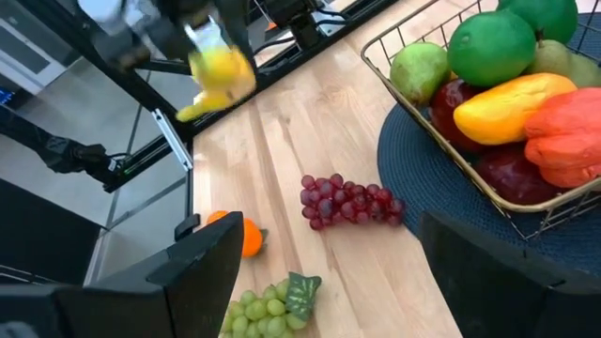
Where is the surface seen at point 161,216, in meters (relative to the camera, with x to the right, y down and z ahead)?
(-0.975, 0.316, 2.097)

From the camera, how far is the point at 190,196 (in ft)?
2.00

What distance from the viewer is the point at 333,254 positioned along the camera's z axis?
0.38m

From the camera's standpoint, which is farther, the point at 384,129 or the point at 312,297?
the point at 384,129

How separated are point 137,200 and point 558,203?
2.65 metres

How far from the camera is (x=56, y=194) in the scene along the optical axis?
3.24 metres

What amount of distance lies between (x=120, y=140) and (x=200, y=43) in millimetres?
3514

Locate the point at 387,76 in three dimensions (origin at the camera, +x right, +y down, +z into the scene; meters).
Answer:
(0.147, -0.162, 0.520)

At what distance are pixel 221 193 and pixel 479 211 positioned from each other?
1.366 feet

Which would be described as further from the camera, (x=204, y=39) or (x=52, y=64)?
(x=52, y=64)

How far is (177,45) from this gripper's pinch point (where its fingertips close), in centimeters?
24.0

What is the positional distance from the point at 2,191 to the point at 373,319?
2.49 meters

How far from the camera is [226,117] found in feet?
2.35

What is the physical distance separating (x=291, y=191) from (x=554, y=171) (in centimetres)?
32.8

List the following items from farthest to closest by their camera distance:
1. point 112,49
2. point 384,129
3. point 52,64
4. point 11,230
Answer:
point 52,64, point 11,230, point 384,129, point 112,49

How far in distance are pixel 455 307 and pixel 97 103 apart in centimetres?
541.0

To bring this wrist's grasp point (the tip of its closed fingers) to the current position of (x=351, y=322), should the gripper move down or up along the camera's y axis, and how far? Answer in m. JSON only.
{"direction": "down", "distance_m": 0.146}

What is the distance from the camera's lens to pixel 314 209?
0.40 meters

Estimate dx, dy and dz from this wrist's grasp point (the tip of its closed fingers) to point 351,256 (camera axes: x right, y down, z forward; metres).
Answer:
(0.051, 0.086, 0.261)

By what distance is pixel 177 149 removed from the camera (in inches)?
26.32

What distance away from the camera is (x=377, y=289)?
1.095 ft

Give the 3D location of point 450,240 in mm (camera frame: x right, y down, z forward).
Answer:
(43, 20, 87)

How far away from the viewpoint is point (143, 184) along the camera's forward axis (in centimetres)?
249.5

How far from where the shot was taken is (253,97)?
70.8 centimetres

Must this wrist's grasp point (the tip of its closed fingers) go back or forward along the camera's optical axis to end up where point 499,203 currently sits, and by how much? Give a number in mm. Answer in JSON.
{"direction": "forward", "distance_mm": 97}

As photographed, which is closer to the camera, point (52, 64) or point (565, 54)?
point (565, 54)

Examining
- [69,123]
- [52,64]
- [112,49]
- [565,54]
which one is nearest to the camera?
[112,49]
